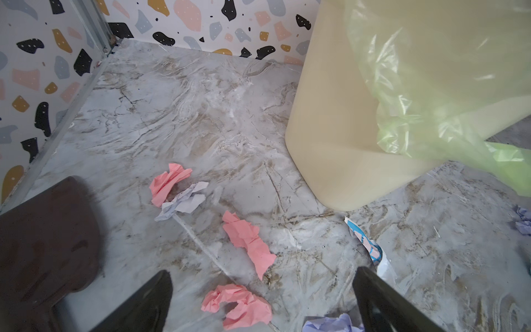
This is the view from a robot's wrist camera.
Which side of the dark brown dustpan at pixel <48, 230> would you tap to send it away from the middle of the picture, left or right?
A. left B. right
B
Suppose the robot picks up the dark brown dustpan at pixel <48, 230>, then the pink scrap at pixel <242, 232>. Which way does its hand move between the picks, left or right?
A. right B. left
A
